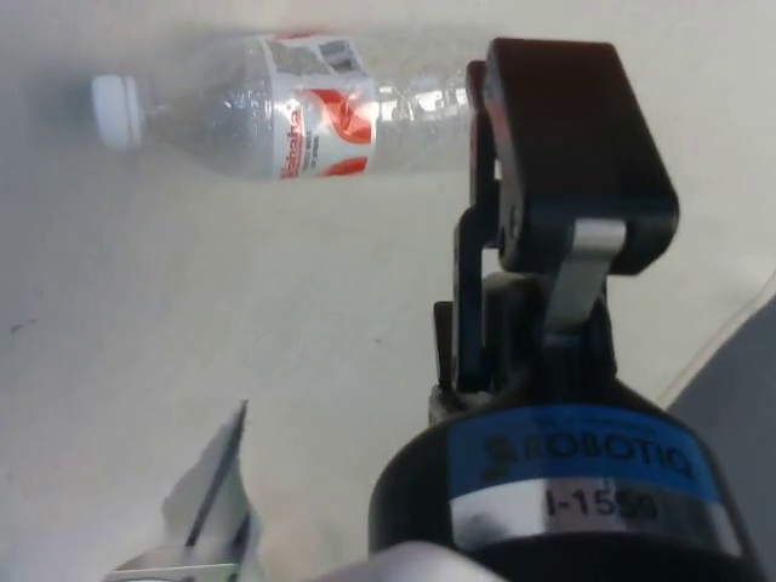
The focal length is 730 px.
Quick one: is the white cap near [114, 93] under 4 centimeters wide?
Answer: Yep
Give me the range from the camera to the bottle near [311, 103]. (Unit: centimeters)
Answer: The bottle near [311, 103] sits about 32.9 centimeters away.
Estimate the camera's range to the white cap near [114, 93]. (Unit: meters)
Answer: That's 0.321 meters.
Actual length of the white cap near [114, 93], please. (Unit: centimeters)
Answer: About 3.1 centimeters.
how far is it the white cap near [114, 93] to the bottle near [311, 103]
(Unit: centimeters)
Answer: I'd say 8.4 centimeters.
